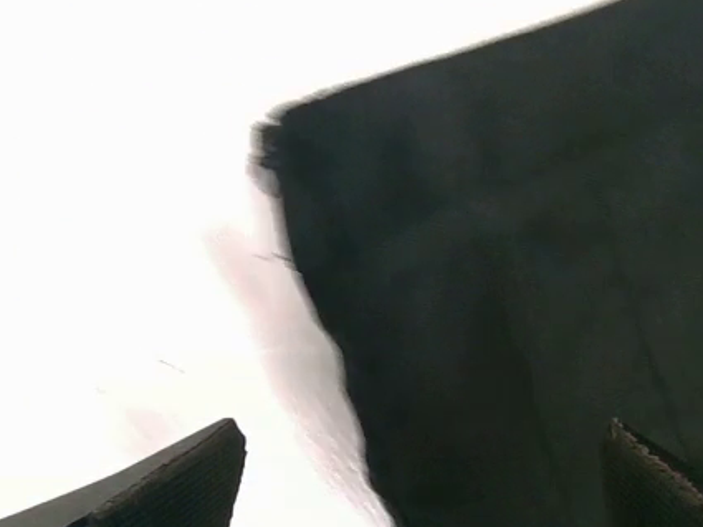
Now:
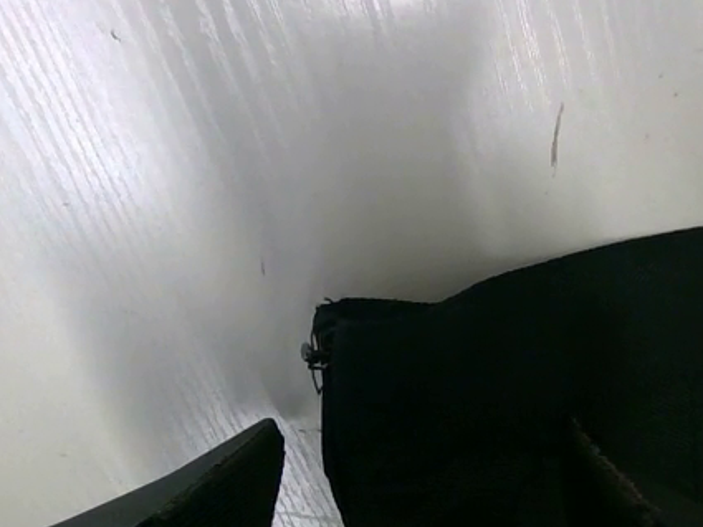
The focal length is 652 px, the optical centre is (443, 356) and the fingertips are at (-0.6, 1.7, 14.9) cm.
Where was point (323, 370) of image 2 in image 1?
[277, 170]
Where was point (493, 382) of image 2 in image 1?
[423, 175]
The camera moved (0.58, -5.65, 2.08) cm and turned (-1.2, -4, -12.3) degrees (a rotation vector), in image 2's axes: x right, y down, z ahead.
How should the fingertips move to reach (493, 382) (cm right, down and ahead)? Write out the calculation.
Match in image 1: (423, 175)
Lens distortion: small
With the camera's turn undone = (423, 175) rotated by (1.2, 4, 12.3) degrees = (509, 165)
Disparity in y = 165 - 382 = -217 px
Pixels from centre = 165 - 356 = -191 px
Depth = (focal length · move down - pixels from centre · move ahead) / disparity = (652 · (-5.65) - (-191) · 2.08) / (-217) = (-3683.8 - (-397.28)) / (-217) = -3286.52 / (-217) = 15.1 cm
Right of the camera = (x - centre x) · depth / focal length = (493 - 443) · 15.1 / 652 = 1.2 cm
Down from the camera = (y - centre y) · depth / focal length = (382 - 356) · 15.1 / 652 = 0.6 cm
From the fingertips = (right, down, depth) - fingertips = (1.2, 0.6, 15.1) - (-0.6, 1.7, 14.9) = (1.8, -1.1, 0.2) cm
Between the fingers? maybe
